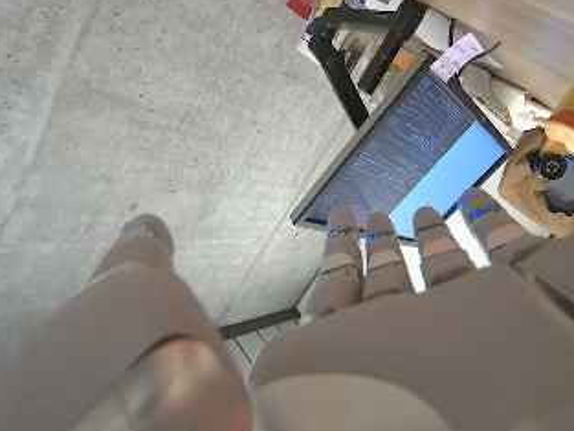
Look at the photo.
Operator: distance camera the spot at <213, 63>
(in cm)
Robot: Somewhere near 117.7cm.
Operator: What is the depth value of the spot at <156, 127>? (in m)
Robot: Around 1.189m.
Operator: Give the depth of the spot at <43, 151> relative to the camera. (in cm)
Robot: Depth: 101.2cm.
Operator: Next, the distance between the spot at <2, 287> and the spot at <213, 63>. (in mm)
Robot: My estimate is 850mm.
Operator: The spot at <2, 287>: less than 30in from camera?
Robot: no
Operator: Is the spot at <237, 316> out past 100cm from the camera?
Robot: yes
